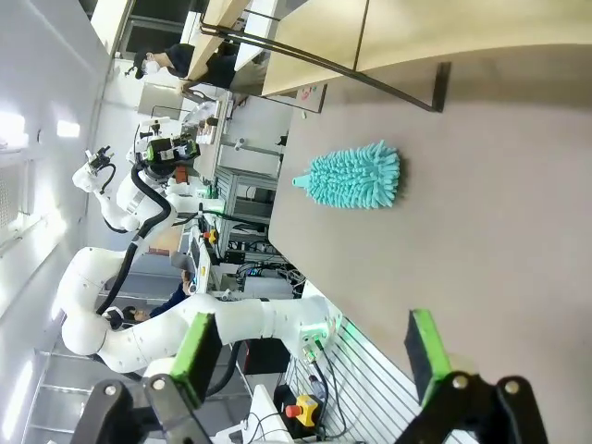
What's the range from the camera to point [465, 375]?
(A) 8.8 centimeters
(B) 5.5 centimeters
A
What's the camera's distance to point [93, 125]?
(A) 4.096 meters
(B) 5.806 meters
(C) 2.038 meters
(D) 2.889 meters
A
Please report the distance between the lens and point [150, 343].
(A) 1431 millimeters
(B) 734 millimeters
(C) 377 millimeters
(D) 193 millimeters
B
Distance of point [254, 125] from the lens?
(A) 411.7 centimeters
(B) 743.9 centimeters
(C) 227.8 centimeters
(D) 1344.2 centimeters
A
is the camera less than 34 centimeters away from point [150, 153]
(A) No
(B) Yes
A
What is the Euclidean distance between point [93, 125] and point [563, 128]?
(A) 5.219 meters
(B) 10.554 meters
A
